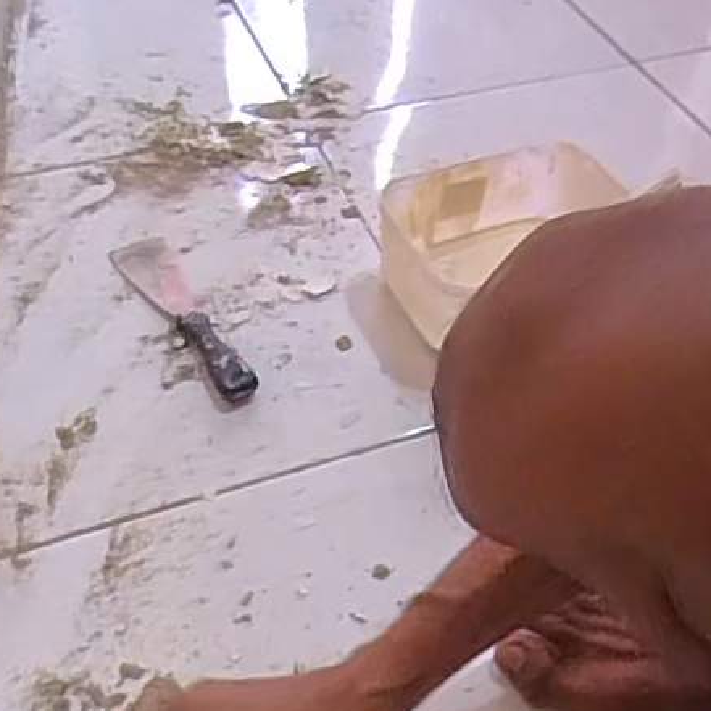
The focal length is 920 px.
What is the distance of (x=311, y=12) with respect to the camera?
1.087m

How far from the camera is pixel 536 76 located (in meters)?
1.044

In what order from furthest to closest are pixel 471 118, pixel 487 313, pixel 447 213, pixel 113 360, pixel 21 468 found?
pixel 471 118 > pixel 447 213 > pixel 113 360 > pixel 21 468 > pixel 487 313

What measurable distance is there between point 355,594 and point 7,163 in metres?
0.559

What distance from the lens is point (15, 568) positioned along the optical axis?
1.963 feet

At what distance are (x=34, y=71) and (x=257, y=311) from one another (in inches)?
18.01

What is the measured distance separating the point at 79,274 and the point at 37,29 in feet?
1.487

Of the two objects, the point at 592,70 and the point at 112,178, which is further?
the point at 592,70

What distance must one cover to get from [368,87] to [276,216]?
407 mm

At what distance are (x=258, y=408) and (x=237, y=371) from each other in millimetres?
36

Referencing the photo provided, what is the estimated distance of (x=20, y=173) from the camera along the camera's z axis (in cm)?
87.2

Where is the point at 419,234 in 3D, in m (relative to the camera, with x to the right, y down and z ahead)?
(0.056, -0.106, 0.806)

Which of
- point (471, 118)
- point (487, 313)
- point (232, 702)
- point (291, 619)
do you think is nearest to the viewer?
point (487, 313)

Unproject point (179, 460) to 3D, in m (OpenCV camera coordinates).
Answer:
(-0.127, 0.076, 0.660)

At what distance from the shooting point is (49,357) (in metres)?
0.725

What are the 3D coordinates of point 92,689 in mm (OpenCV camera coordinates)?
(-159, 201, 547)

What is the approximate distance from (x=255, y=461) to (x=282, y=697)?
0.262m

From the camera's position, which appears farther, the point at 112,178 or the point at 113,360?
the point at 112,178

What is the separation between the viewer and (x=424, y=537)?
631mm

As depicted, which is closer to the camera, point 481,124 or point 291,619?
point 291,619

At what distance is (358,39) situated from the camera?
1.120 meters

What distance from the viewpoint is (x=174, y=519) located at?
2.056 feet

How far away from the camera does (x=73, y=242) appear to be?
31.83 inches
